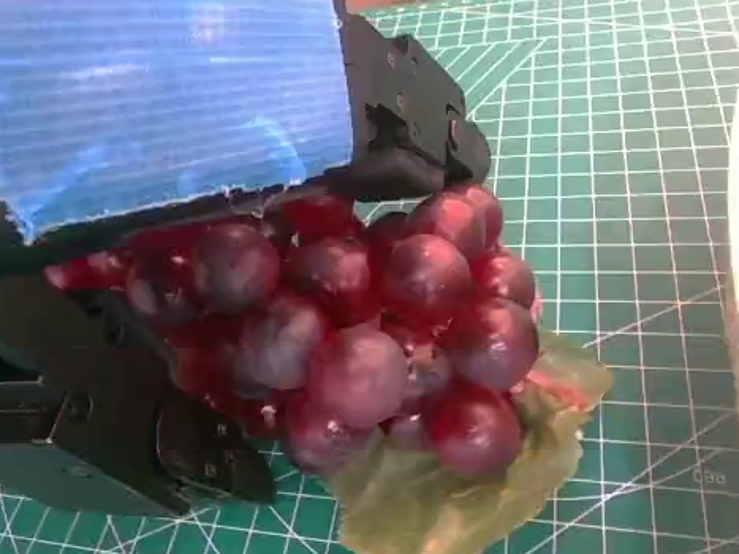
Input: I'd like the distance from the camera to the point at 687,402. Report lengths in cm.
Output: 13.7 centimetres
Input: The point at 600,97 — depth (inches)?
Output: 8.6 inches
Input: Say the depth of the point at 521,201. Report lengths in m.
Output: 0.193 metres
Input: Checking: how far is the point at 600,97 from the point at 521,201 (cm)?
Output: 5.7 centimetres
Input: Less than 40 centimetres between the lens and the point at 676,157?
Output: yes
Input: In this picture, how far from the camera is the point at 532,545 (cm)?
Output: 12.6 centimetres
